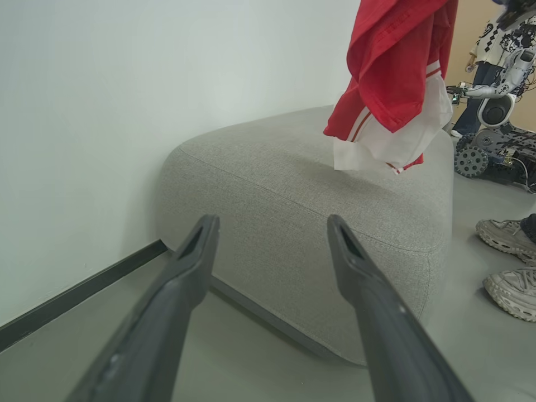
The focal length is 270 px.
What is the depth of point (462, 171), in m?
1.630
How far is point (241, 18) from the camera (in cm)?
59.4
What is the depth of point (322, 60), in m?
1.005
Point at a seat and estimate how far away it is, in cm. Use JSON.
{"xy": [291, 185], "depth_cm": 43.7}
